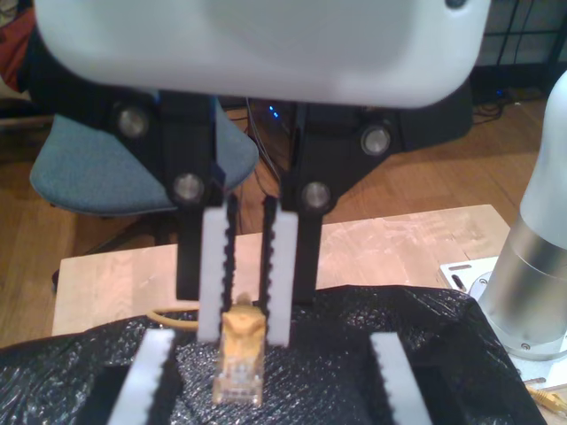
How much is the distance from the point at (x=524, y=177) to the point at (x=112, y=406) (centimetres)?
225.7 cm.
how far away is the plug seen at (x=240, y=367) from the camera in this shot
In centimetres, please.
13.1 cm.
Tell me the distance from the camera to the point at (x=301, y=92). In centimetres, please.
10.7 cm.
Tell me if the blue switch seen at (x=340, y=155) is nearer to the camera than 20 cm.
No blue switch in view.
